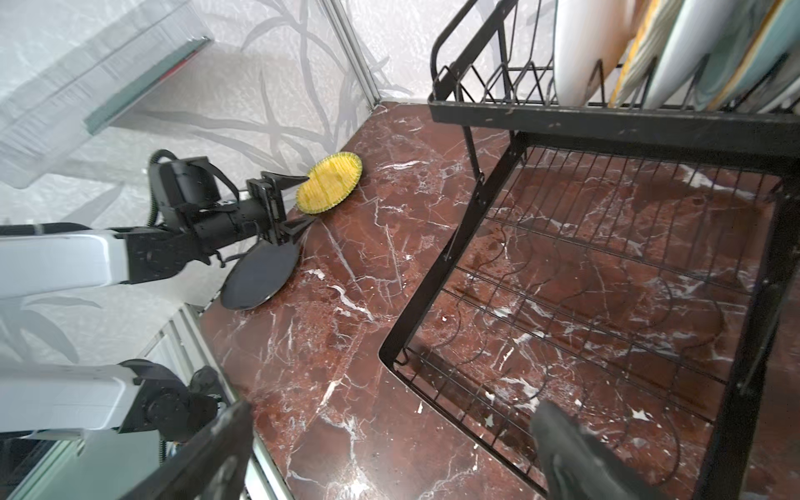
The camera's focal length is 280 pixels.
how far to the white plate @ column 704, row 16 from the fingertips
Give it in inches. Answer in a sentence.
The distance from the fingertips to the white plate @ column 704, row 16 is 7.9in.
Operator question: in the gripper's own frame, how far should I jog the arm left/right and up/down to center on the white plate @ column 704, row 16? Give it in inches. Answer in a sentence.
In the gripper's frame, pointing the fingers straight at the white plate @ column 704, row 16 calls for a shift of 5.3in right and 4.7in up.
